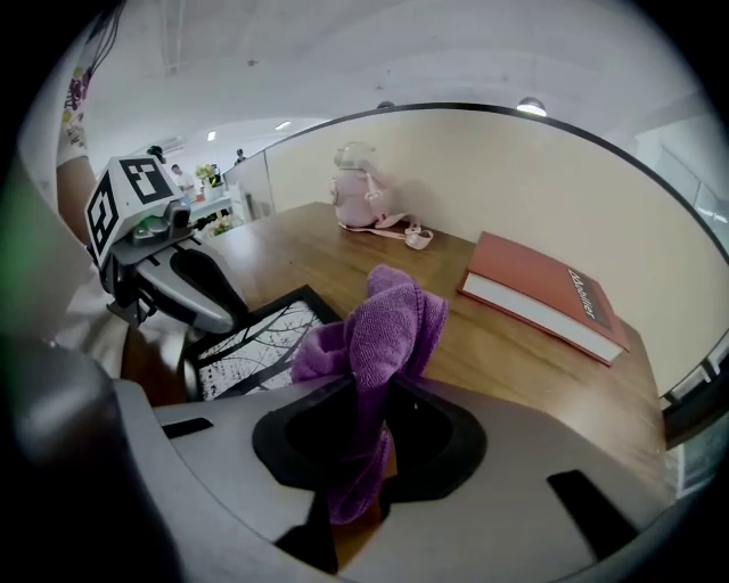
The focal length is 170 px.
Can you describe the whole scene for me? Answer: A wrist-style fisheye view looks over a wooden desk with a curved cream partition behind it, where the near gripper pinches a purple cloth. A black-framed black-and-white picture, a thick red book and a pink bottle-like item with a strap sit on the desk. On the left there is another gripper with black-and-white square markers, and beyond it a bright room with flowers and people in the distance.
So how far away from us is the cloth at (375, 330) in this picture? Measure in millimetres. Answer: About 102 millimeters.
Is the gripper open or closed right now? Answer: Closed around something
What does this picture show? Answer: A gripper holds a purple cloth over a wooden desk that also has a red book, a framed picture and a pink bottle-like object with a strap on it.
